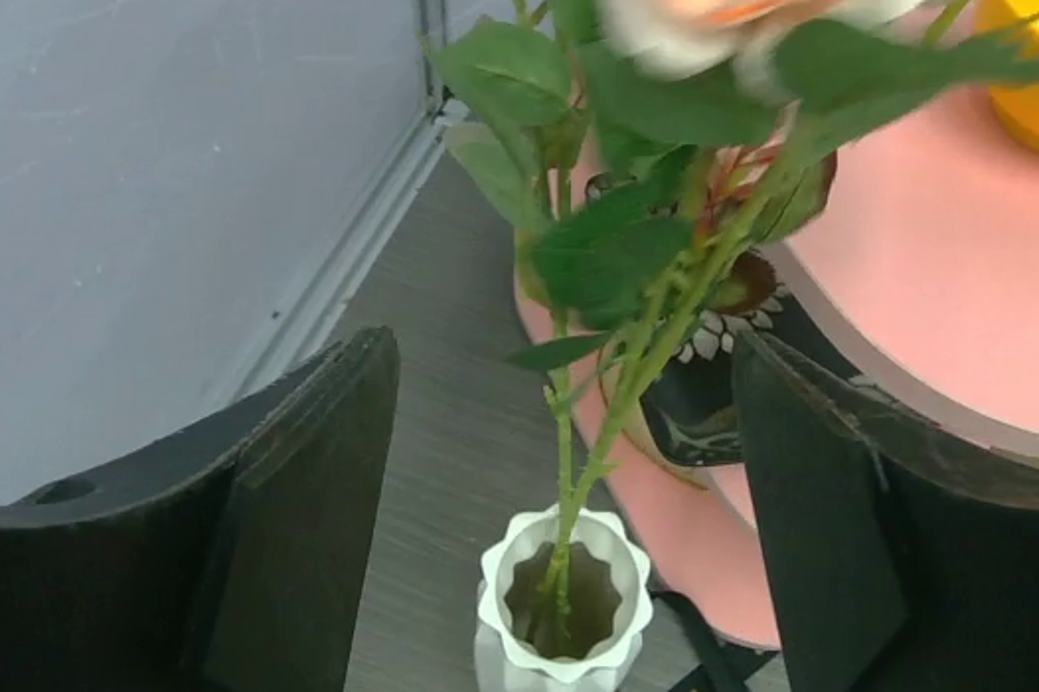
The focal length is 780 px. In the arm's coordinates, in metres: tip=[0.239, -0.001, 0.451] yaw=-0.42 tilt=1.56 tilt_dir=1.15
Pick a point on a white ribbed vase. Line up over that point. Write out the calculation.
White ribbed vase: pixel (528, 691)
Spot straight below the gripper: (513, 622)
Error right in the image ≈ 0.009 m
Error up in the image ≈ -0.018 m
Image right, in the arm's axes = (cos(yaw), sin(yaw)) = (cos(-0.42), sin(-0.42)) = (0.913, -0.408)
Image up, in the arm's axes = (-sin(yaw), cos(yaw)) = (0.408, 0.913)
Move = error right × image right + error up × image up = 0.009 × (0.913, -0.408) + (-0.018) × (0.408, 0.913) = (0.001, -0.020) m
Goal = tip + move = (0.239, -0.001) + (0.001, -0.020) = (0.240, -0.021) m
Length of the move = √(0.001² + (-0.020)²) = 0.02002 m
Lined up already (within 0.02 m)? 0.02002 ≥ 0.02, so no
